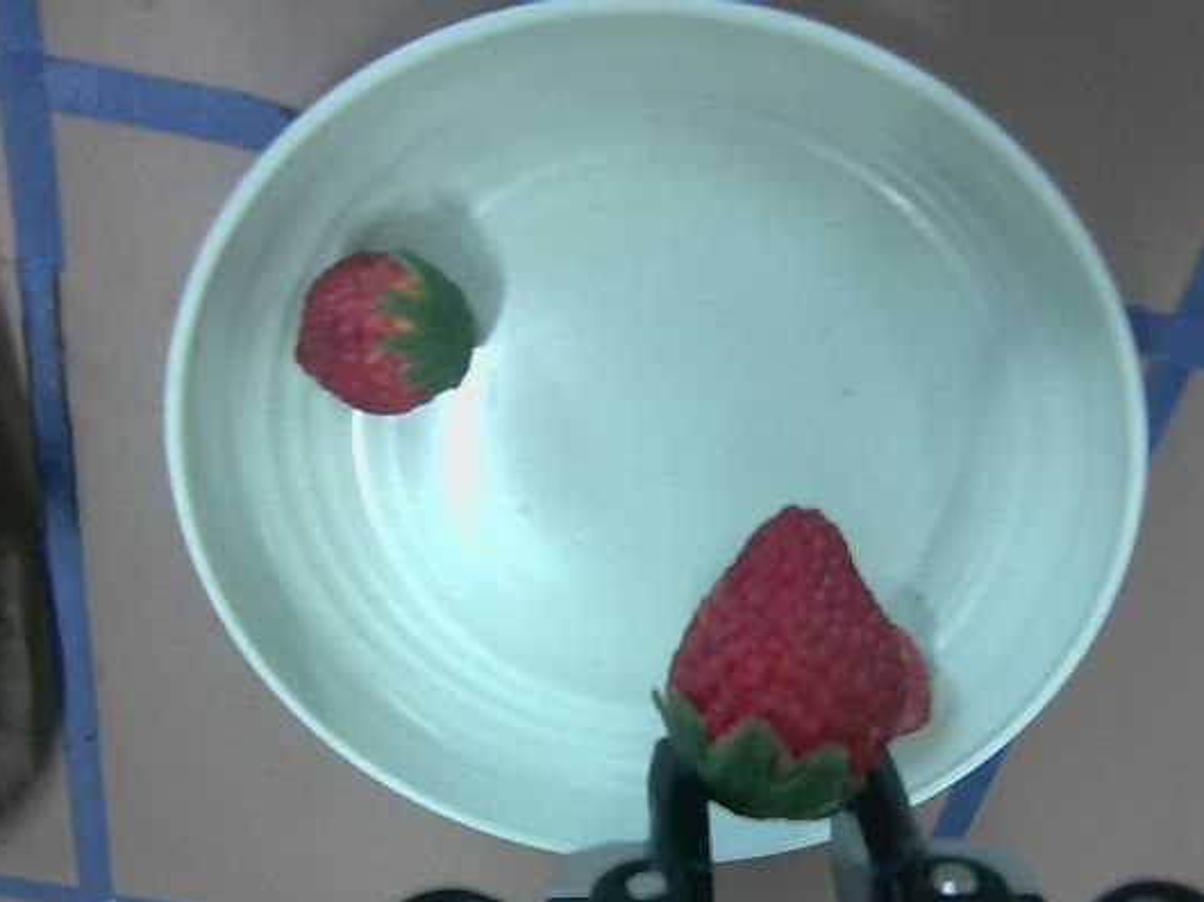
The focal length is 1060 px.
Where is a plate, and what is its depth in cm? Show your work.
Pixel: (766, 278)
Endpoints: (174, 482), (1129, 343)
Size in the image = sqrt((1129 - 174)^2 + (482 - 343)^2) = 965 px
Real size: about 18.9 cm
Distance = focal length * real size / size in the image = 1060 * 18.9 / 965 = 20.8 cm
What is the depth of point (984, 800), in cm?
29.7
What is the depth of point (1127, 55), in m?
0.199
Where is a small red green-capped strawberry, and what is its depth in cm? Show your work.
Pixel: (389, 330)
Endpoints: (312, 282), (459, 381)
Size in the image = sqrt((459 - 312)^2 + (381 - 282)^2) = 177 px
Real size: about 3.2 cm
Distance = focal length * real size / size in the image = 1060 * 3.2 / 177 = 19.2 cm
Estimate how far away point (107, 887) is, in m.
0.317
